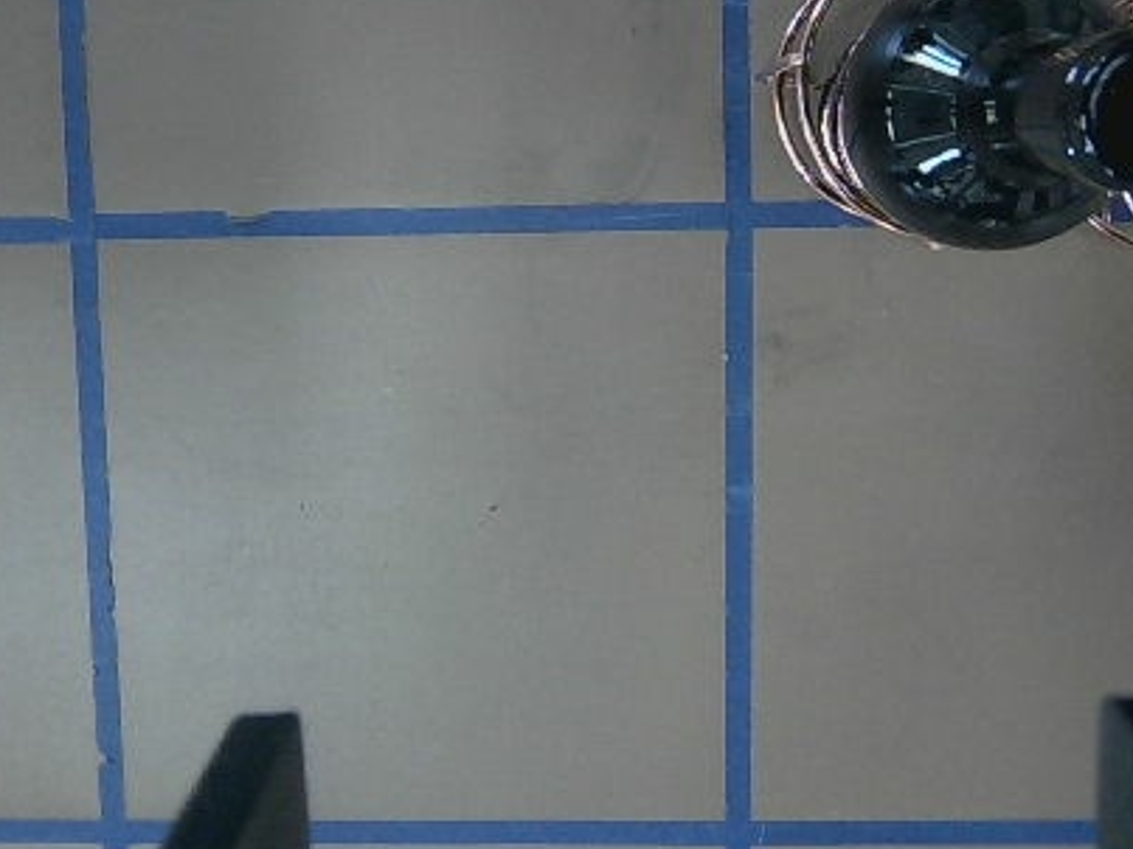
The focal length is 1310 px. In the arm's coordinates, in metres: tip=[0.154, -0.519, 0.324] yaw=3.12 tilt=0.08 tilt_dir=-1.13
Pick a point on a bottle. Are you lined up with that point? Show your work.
Bottle: at (999, 99)
Going straight down, the gripper lands at: (664, 372)
Offset right in the picture ≈ 0.071 m
Offset up in the picture ≈ 0.084 m
Picture right, in the arm's axes = (cos(yaw), sin(yaw)) = (cos(3.12), sin(3.12)) = (-1.000, 0.022)
Picture up, in the arm's axes = (-sin(yaw), cos(yaw)) = (-0.022, -1.000)
Move = offset right × picture right + offset up × picture up = 0.071 × (-1.000, 0.022) + 0.084 × (-0.022, -1.000) = (-0.073, -0.082) m
New position = tip + move = (0.154, -0.519) + (-0.073, -0.082) = (0.081, -0.601) m
Length of the move = √((-0.073)² + (-0.082)²) = 0.110 m
Lined up (within 0.02 m)? 0.110 ≥ 0.02, so no
